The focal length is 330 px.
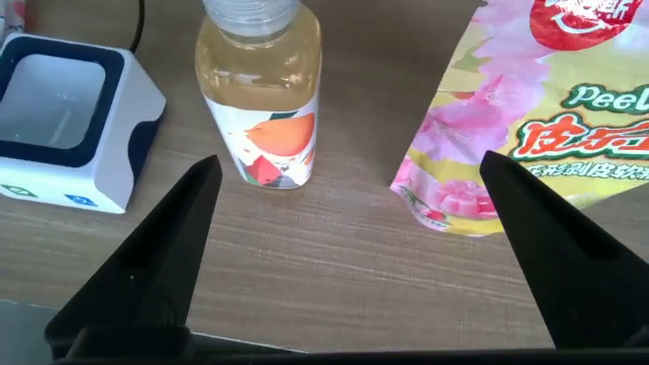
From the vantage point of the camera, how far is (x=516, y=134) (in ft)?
0.520

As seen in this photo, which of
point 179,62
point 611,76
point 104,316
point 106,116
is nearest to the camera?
point 104,316

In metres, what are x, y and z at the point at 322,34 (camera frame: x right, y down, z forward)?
(0.001, -0.148, 0.337)

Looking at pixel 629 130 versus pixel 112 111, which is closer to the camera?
pixel 629 130

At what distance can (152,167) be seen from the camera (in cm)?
27.9

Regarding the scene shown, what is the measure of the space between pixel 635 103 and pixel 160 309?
7.39 inches

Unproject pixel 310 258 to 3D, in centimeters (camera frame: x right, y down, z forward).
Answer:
(-0.9, 6.2, 26.1)

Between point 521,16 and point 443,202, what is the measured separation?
0.139 m

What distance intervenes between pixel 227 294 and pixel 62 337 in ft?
0.648

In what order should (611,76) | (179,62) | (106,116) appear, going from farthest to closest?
(179,62)
(106,116)
(611,76)

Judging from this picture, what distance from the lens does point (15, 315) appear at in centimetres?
23.5

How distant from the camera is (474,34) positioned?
0.122 metres

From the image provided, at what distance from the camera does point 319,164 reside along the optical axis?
28.9 cm

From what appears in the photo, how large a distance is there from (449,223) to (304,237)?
4.50 inches

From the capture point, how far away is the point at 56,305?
240 millimetres

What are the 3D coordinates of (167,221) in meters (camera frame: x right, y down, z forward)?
(-0.041, 0.011, 0.088)

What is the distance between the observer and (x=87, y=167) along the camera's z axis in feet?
0.714

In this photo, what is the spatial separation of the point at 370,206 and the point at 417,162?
0.249ft

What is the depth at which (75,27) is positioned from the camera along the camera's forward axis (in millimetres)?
326

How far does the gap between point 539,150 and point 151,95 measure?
27.5cm

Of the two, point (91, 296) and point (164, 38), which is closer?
point (91, 296)

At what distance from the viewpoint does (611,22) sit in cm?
11.1

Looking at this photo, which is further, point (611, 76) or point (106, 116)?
point (106, 116)
